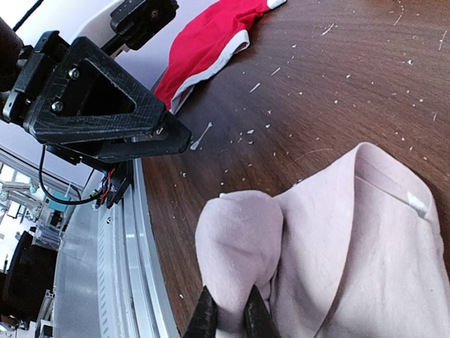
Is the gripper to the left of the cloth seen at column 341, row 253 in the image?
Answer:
yes
